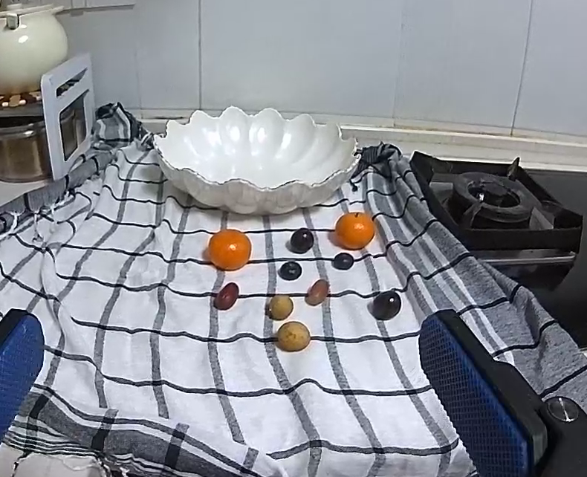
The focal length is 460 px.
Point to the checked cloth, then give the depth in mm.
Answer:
(133, 347), 366 mm

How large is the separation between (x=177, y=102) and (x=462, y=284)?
1.772 ft

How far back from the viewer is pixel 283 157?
708 millimetres

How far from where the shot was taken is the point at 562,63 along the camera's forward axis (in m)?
0.730

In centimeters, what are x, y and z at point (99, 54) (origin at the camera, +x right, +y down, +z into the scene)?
(-32.0, -30.4, 66.8)

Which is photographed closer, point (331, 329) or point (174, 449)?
point (174, 449)

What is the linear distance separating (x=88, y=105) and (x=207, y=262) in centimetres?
39.1

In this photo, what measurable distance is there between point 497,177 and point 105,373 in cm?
56.2

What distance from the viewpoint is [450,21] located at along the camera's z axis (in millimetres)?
681

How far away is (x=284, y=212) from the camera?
0.565 meters

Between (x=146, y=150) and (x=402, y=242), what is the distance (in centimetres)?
44.0

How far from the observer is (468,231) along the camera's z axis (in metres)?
0.484

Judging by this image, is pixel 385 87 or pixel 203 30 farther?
pixel 385 87

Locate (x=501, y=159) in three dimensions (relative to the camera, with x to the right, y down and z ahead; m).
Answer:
(0.406, -0.140, 0.808)

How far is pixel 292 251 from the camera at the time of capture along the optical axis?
0.515 m

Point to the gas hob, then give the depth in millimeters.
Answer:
[497,206], 564 millimeters

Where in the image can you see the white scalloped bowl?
(177, 161)

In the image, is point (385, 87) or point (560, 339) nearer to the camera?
point (560, 339)

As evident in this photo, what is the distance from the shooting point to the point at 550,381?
34.1 centimetres

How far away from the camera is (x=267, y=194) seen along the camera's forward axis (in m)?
0.511
